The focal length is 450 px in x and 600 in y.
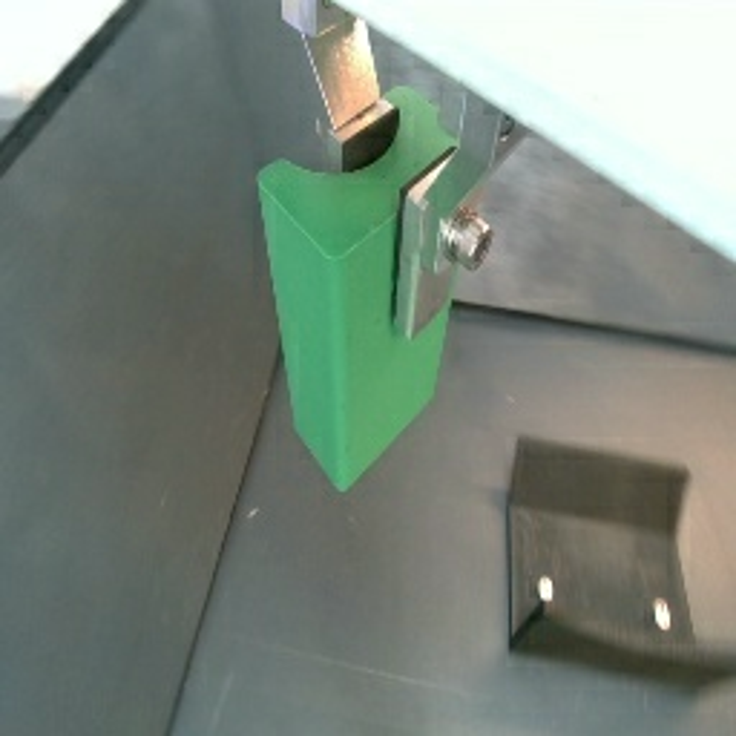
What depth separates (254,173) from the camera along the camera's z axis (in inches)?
16.83

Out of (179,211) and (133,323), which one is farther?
(179,211)

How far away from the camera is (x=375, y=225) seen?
4.96 inches

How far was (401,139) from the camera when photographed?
0.476ft

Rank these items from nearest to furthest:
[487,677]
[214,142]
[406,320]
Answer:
[406,320]
[487,677]
[214,142]

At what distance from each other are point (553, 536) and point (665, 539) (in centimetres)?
8.0

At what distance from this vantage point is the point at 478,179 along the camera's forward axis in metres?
0.109

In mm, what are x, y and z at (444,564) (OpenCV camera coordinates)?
(61, 105, 324)

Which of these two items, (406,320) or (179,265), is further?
(179,265)

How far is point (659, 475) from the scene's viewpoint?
0.315m

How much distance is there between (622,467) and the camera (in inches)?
12.54

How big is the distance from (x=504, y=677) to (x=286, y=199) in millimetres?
271

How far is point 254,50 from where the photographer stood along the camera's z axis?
1.504 ft

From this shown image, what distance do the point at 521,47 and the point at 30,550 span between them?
0.290m

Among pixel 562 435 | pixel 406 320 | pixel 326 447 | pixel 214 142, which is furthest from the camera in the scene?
pixel 214 142

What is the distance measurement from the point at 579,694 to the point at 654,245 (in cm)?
28.7

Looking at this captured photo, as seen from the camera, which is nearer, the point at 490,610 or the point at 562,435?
the point at 490,610

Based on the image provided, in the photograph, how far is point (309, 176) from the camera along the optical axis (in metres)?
0.135

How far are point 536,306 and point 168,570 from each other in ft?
1.129

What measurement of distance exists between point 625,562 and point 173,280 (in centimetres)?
36.3

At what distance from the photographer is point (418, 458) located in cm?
36.3

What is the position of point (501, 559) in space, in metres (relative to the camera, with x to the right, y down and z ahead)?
(0.103, 0.102, 0.325)

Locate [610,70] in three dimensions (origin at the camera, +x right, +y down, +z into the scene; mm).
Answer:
(35, -31, 61)
